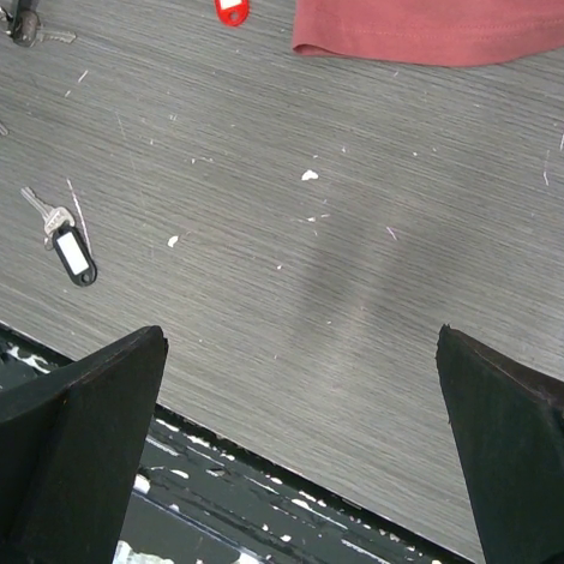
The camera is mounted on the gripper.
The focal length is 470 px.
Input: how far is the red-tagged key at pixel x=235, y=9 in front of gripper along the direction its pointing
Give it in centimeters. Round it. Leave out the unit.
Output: 25
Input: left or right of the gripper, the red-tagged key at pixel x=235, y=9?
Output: left
